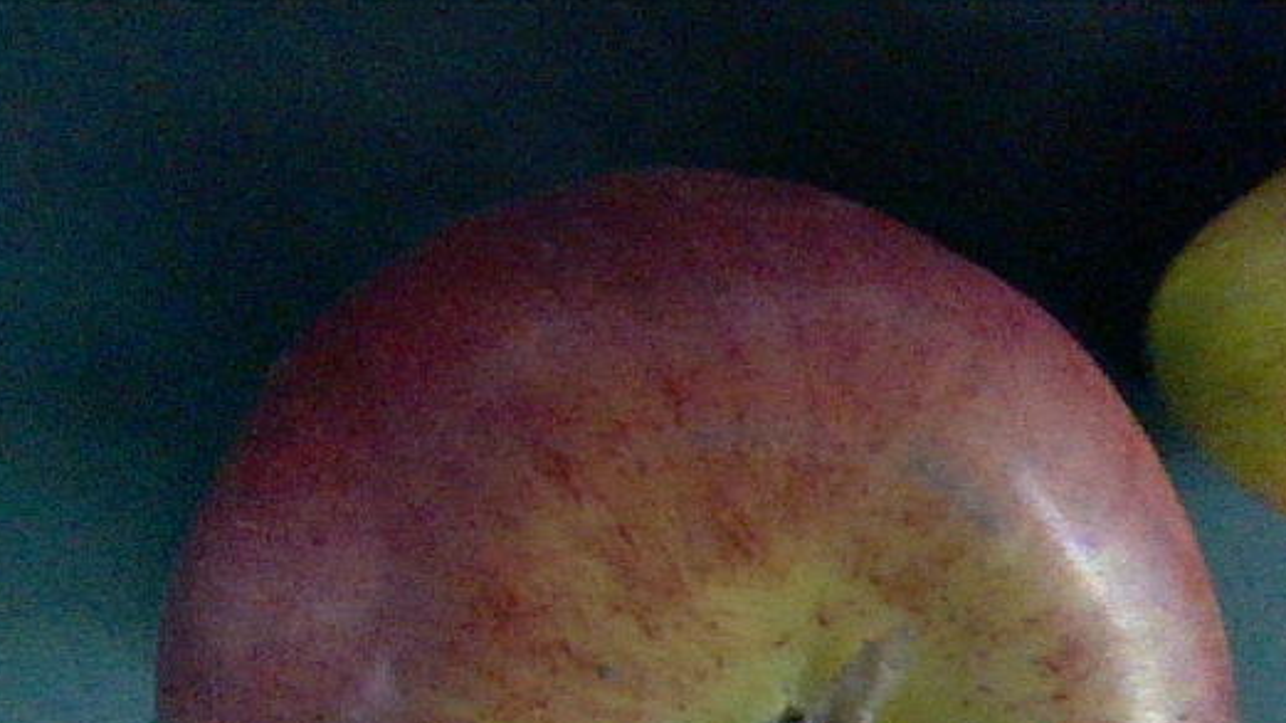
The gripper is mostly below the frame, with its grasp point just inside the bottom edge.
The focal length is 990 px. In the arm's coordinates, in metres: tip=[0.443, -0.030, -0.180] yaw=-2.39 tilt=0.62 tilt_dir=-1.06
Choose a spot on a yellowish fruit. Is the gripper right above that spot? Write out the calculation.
Yellowish fruit: pixel (1269, 317)
Spot straight below the gripper: (630, 696)
Error right in the picture ≈ 0.065 m
Error up in the picture ≈ 0.040 m
Picture right, in the arm's axes = (cos(yaw), sin(yaw)) = (cos(-2.39), sin(-2.39)) = (-0.731, -0.683)
Picture up, in the arm's axes = (-sin(yaw), cos(yaw)) = (0.683, -0.731)
Move = error right × picture right + error up × picture up = 0.065 × (-0.731, -0.683) + 0.040 × (0.683, -0.731) = (-0.020, -0.074) m
New position = tip + move = (0.443, -0.030) + (-0.020, -0.074) = (0.423, -0.104) m
Length of the move = √((-0.020)² + (-0.074)²) = 0.077 m
Lined up (within 0.02 m)? 0.077 ≥ 0.02, so no
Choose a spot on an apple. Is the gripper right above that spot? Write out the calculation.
Apple: pixel (702, 640)
Spot straight below the gripper: (630, 696)
Error right in the picture ≈ -0.007 m (measured parallel to the ground, though from here the point appears right of the landing spot)
Error up in the picture ≈ 0.010 m
Picture right, in the arm's axes = (cos(yaw), sin(yaw)) = (cos(-2.39), sin(-2.39)) = (-0.731, -0.683)
Picture up, in the arm's axes = (-sin(yaw), cos(yaw)) = (0.683, -0.731)
Move = error right × picture right + error up × picture up = -0.007 × (-0.731, -0.683) + 0.010 × (0.683, -0.731) = (0.012, -0.003) m
New position = tip + move = (0.443, -0.030) + (0.012, -0.003) = (0.455, -0.033) m
Length of the move = √(0.012² + (-0.003)²) = 0.012 m
Lined up (within 0.02 m)? 0.012 < 0.02, so yes
